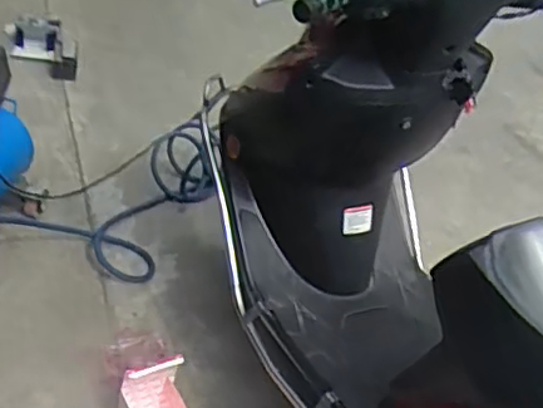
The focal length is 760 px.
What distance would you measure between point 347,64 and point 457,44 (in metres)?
0.17

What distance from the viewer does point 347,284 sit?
1.53 meters

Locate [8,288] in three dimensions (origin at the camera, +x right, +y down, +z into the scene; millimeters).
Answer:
(-598, 191, 1716)

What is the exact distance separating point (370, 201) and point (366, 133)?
0.522ft

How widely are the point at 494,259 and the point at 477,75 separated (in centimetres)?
40.4

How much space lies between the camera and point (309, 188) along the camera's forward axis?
1410 millimetres

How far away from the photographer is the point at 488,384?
1.00 m

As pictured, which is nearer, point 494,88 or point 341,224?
point 341,224

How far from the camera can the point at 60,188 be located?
1.93 meters

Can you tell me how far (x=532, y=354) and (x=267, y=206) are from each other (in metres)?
0.65

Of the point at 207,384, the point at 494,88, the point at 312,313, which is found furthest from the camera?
the point at 494,88

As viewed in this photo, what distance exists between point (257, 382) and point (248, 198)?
432mm

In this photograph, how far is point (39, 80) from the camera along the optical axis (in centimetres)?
218.6

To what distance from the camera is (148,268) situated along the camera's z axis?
1.79 meters

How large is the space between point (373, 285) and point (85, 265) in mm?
667

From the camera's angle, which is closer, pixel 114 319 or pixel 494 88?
pixel 114 319

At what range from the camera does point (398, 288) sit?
1.49m

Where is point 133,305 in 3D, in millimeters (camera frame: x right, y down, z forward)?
(-309, 227, 1698)

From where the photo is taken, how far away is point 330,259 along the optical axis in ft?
4.95

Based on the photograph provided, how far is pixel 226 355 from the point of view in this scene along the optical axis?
5.389 feet

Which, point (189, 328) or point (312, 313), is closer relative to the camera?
point (312, 313)

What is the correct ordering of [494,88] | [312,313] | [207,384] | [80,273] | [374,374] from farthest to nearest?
1. [494,88]
2. [80,273]
3. [207,384]
4. [312,313]
5. [374,374]

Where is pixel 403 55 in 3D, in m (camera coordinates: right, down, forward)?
(0.202, -0.228, 1.172)
